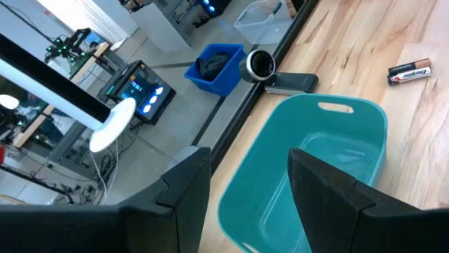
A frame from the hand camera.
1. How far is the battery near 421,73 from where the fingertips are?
13.6 inches in a straight line.
